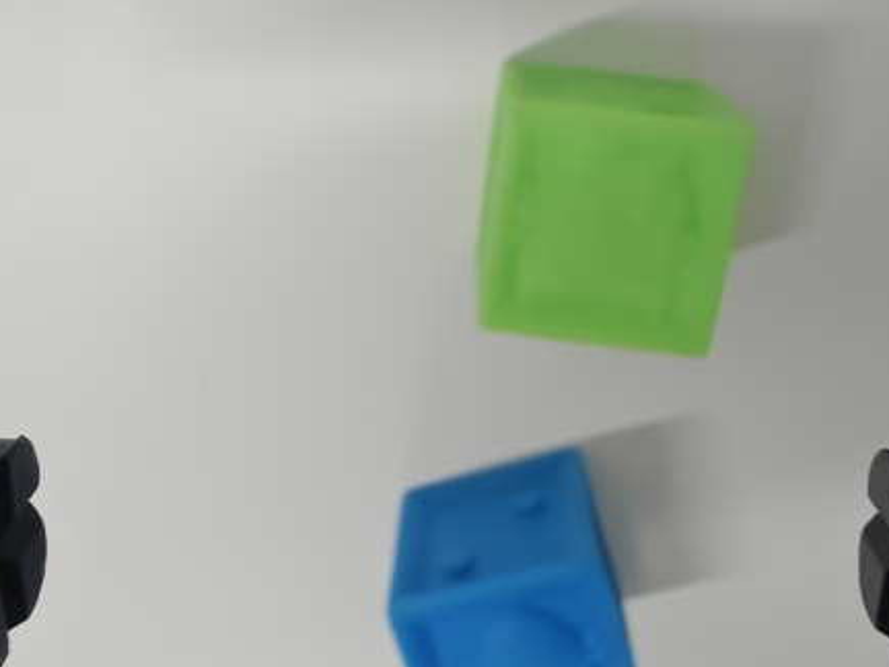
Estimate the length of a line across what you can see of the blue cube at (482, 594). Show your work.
True size ≈ 5.5 cm
Edges: (392, 614), (609, 566)
Size in pixels = √((609 − 392)² + (614 − 566)²) = 222 px
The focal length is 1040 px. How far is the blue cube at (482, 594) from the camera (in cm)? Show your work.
Distance from the camera = focal length × true size / size in pixels = 1040 × 5.5 / 222 = 25.8 cm
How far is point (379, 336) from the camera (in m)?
0.294
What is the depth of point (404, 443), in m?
0.302
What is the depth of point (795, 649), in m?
0.319
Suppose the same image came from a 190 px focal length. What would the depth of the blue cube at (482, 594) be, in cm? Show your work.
Distance from the camera = focal length × true size / size in pixels = 190 × 5.5 / 222 = 4.7 cm
